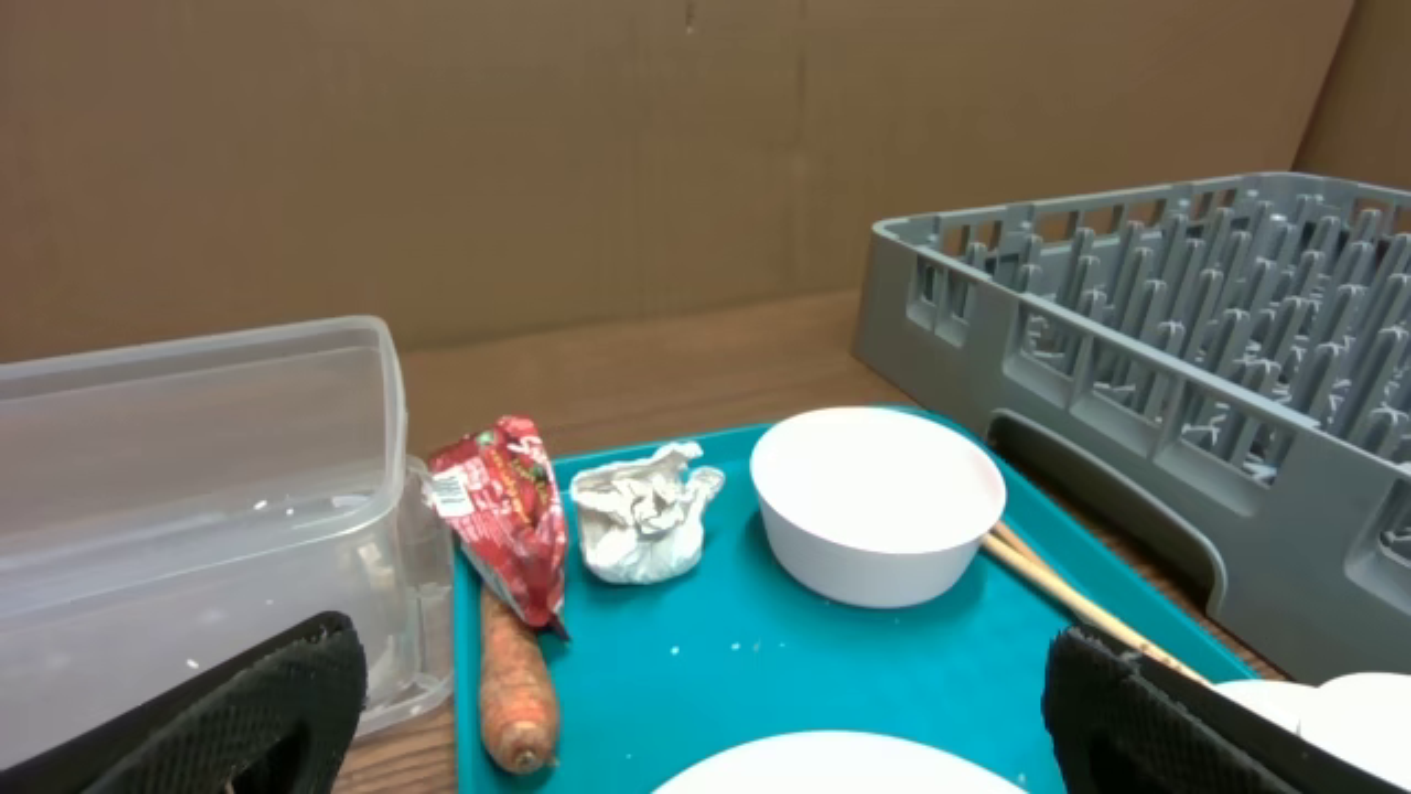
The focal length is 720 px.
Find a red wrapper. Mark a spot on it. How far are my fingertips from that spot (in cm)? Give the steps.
Where the fingertips would meet: at (700, 652), depth ≈ 9.5 cm
Red wrapper: at (497, 499), depth ≈ 35.7 cm
Ahead = object depth - fingertip depth = 35.7 - 9.5 = 26.2 cm
Right of the fingertips ≈ -10.4 cm
Down from the fingertips ≈ 1.7 cm
Straight-line distance = √(ahead² + right² + down²) = √(26.2² + (-10.4)² + 1.7²) = 28.2 cm
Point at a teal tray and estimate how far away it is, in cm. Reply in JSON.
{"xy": [713, 660], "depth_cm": 30.5}
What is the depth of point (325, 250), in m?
0.543
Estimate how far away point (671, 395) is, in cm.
52.1
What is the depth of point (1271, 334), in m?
0.531
